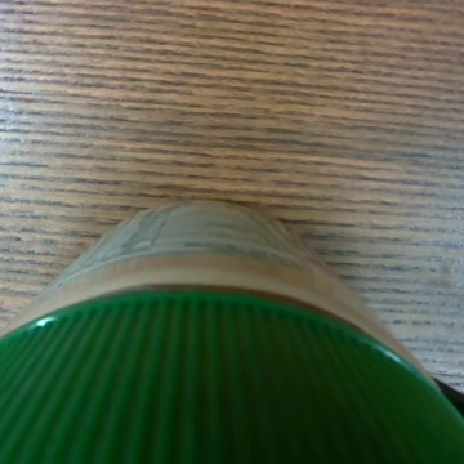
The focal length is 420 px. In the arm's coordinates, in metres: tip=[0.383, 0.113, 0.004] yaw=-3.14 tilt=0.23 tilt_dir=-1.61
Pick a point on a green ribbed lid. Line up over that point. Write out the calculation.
Green ribbed lid: at (159, 375)
Spot straight below the gripper: (198, 352)
Gap right in the picture ≈ -0.005 m
Gap up in the picture ≈ 0.026 m, after correcting for the viewing angle (in raw pixels, the point is below the landing spot)
Picture right, in the arm's axes = (cos(yaw), sin(yaw)) = (cos(-3.14), sin(-3.14)) = (-1.000, -0.002)
Picture up, in the arm's axes = (-sin(yaw), cos(yaw)) = (0.002, -1.000)
Move = gap right × picture right + gap up × picture up = -0.005 × (-1.000, -0.002) + 0.026 × (0.002, -1.000) = (0.005, -0.026) m
Target = tip + move = (0.383, 0.113) + (0.005, -0.026) = (0.388, 0.087) m
Length of the move = √(0.005² + (-0.026)²) = 0.026 m
Lined up to begin with (within 0.02 m)? 0.026 ≥ 0.02, so no
